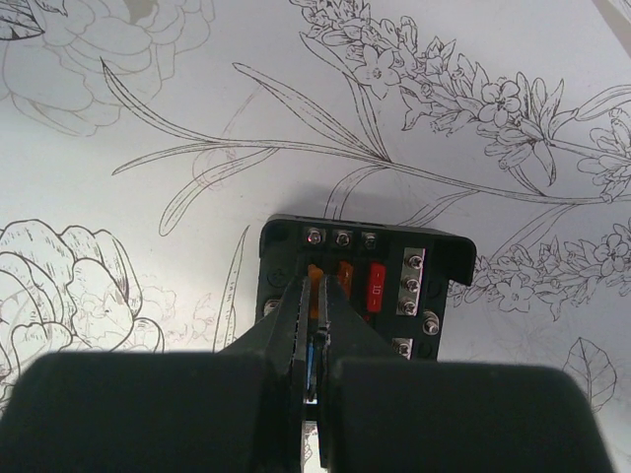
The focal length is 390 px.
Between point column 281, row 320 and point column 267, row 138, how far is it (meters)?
0.105
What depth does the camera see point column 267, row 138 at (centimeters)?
17.6
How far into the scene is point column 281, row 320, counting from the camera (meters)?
0.096
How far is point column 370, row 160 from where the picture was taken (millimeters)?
182
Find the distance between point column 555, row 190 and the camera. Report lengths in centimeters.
19.3
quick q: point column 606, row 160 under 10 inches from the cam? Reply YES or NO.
YES
